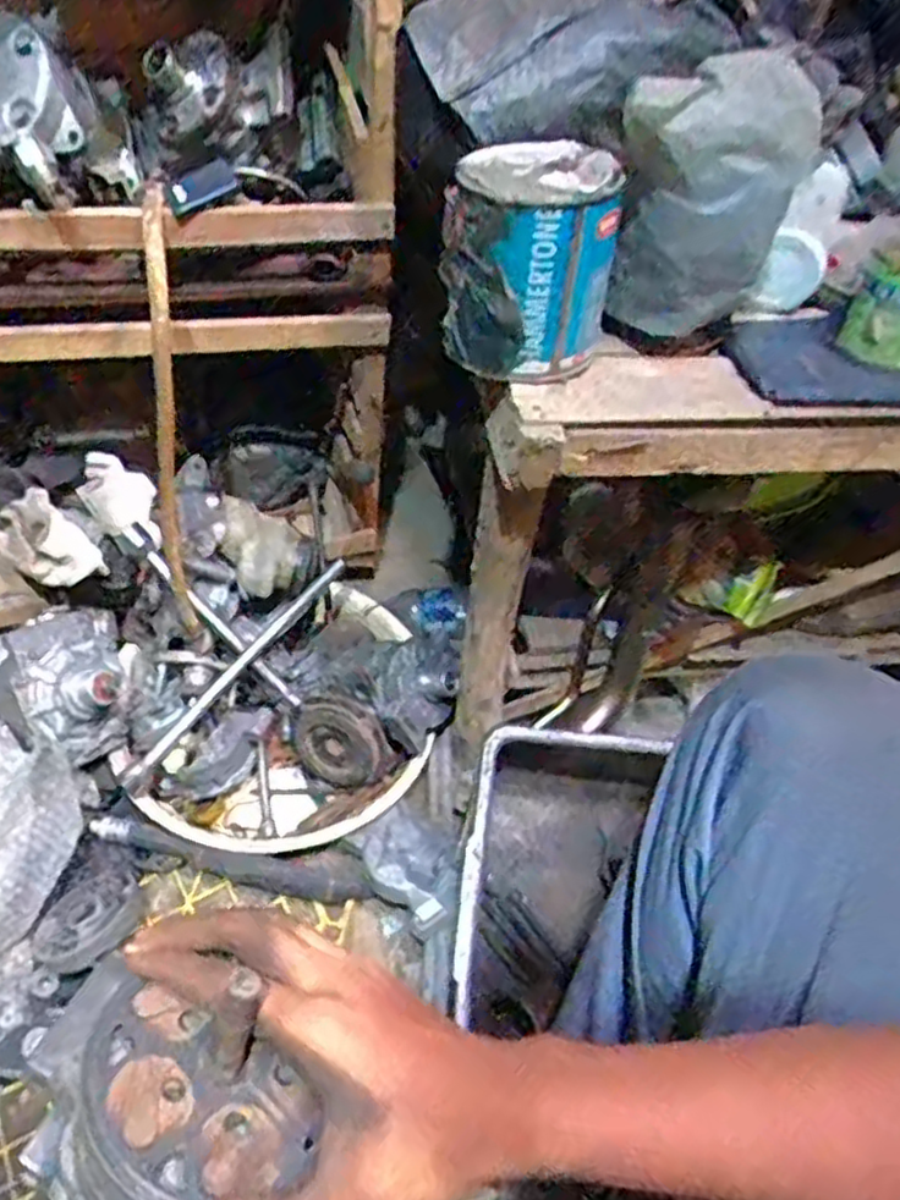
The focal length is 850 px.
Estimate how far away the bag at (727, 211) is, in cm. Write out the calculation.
Endpoints: (708, 57), (706, 327)
True size ~ 18.4 cm
Size in pixels = sqrt((708 - 706)**2 + (327 - 57)**2) = 270 px
Depth = focal length * true size / size in pixels = 850 * 18.4 / 270 = 57.9 cm
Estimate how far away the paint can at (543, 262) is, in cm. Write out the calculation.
Endpoints: (531, 141), (531, 383)
True size ~ 16.7 cm
Size in pixels = 383 - 141 = 242 px
Depth = focal length * true size / size in pixels = 850 * 16.7 / 242 = 58.7 cm
